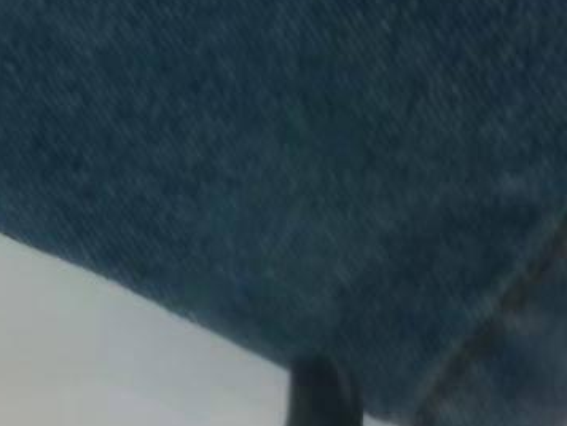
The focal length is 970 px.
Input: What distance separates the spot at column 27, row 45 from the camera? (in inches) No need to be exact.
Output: ~6 in
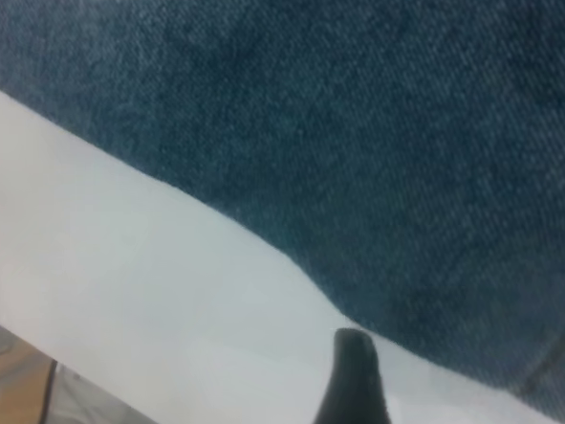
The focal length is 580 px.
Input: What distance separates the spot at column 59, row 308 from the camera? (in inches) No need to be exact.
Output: ~8 in
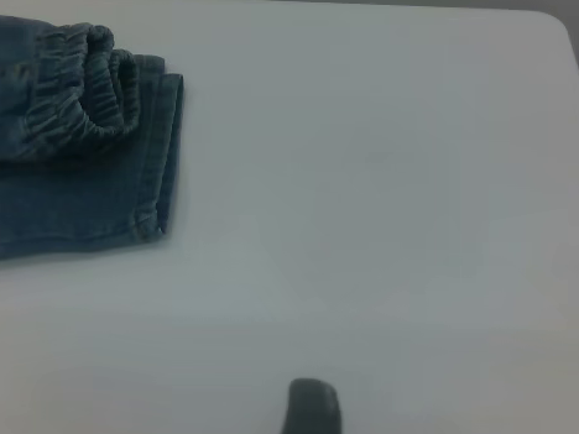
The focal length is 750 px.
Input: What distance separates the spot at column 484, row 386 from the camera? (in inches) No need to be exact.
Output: ~20 in
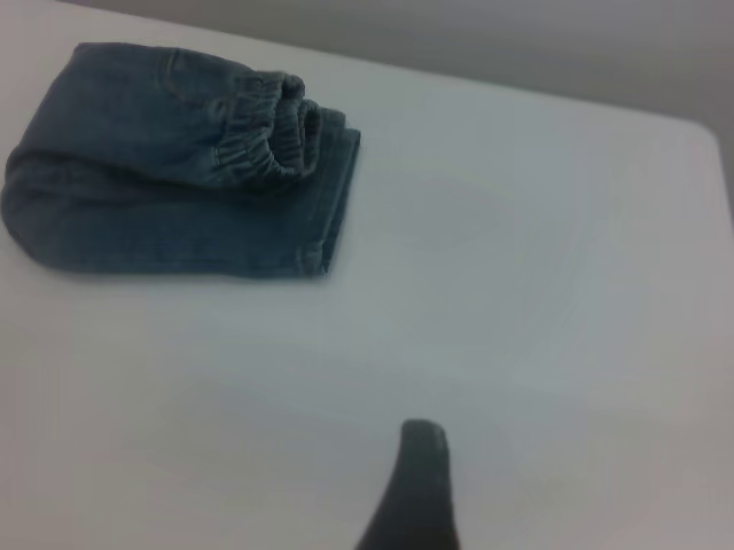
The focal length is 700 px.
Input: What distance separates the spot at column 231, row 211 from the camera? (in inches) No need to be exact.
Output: ~23 in
